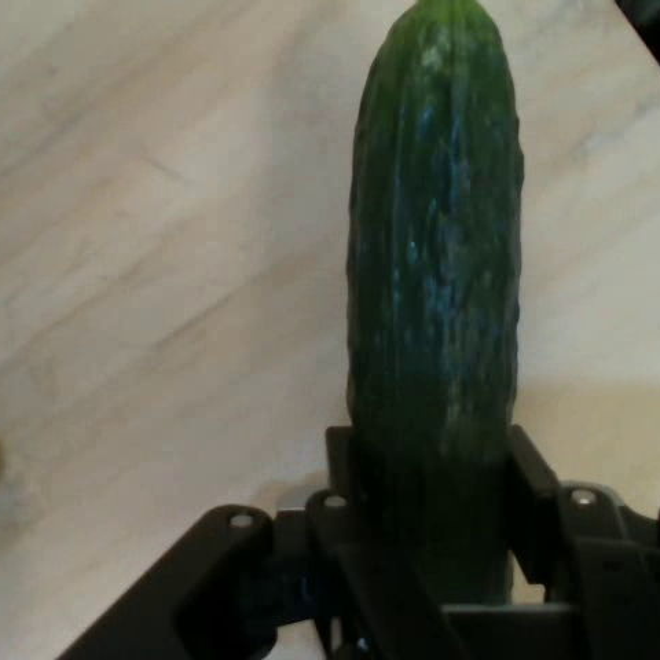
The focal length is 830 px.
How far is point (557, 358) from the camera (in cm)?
22.0
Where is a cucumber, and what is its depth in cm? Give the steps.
Position in the image: (432, 264)
Edge pixels: (348, 297), (517, 303)
Size in pixels = sqrt((517 - 348)**2 + (303 - 297)**2) = 169 px
True size ~ 3.2 cm
Depth = focal length * true size / size in pixels = 830 * 3.2 / 169 = 15.7 cm
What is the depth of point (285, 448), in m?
0.237
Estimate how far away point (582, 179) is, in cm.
21.7
